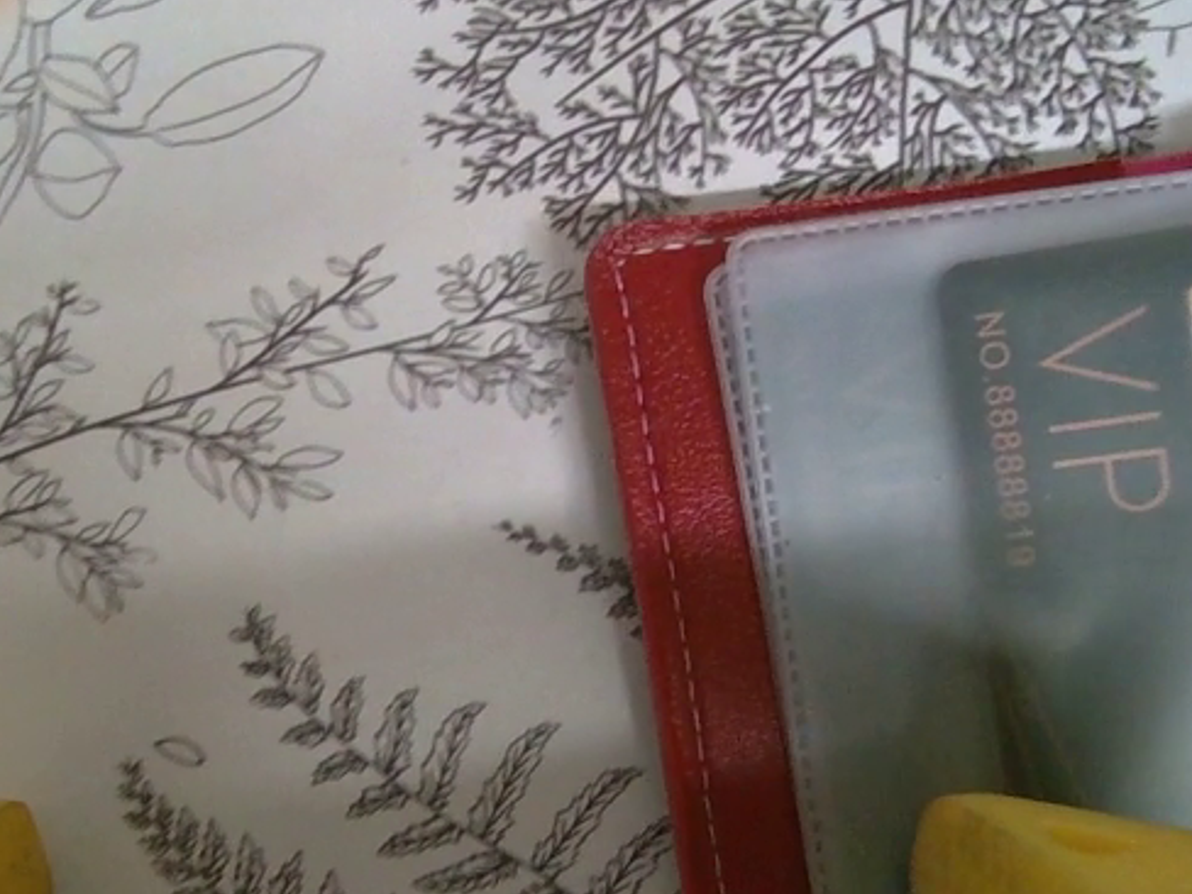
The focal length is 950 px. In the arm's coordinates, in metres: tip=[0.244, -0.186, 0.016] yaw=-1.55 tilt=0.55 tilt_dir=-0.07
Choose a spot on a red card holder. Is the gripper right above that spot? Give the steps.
Red card holder: pixel (694, 575)
Going straight down, the gripper lands at: (509, 826)
Offset right in the picture ≈ 0.019 m
Offset up in the picture ≈ 0.026 m
Picture right, in the arm's axes = (cos(yaw), sin(yaw)) = (cos(-1.55), sin(-1.55)) = (0.021, -1.000)
Picture up, in the arm's axes = (-sin(yaw), cos(yaw)) = (1.000, 0.021)
Move = offset right × picture right + offset up × picture up = 0.019 × (0.021, -1.000) + 0.026 × (1.000, 0.021) = (0.026, -0.018) m
Goal = tip + move = (0.244, -0.186) + (0.026, -0.018) = (0.270, -0.204) m
Length of the move = √(0.026² + (-0.018)²) = 0.032 m
Lined up (within 0.02 m)? 0.032 ≥ 0.02, so no
